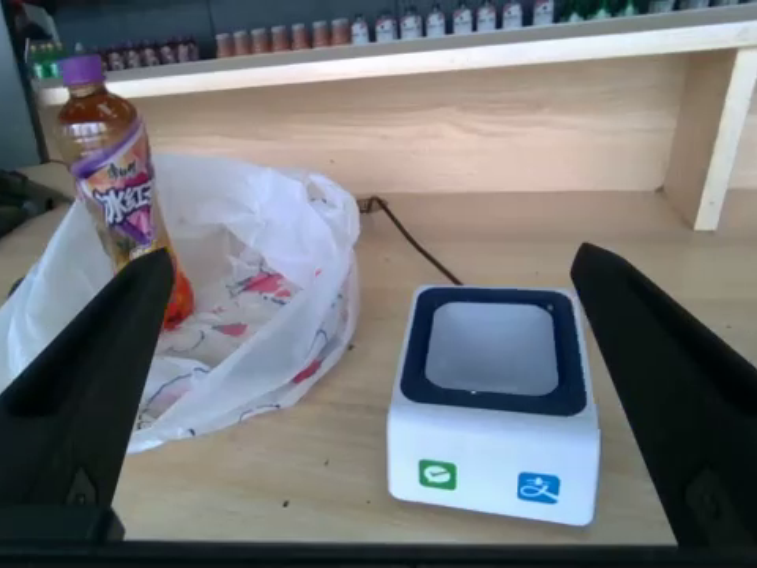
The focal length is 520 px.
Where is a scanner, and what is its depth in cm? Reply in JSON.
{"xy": [495, 401], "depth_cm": 25.7}
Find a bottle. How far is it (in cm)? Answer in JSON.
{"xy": [115, 186], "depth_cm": 39.5}
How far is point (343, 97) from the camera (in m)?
0.628
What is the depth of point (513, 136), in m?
0.598
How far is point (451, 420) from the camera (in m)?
0.254
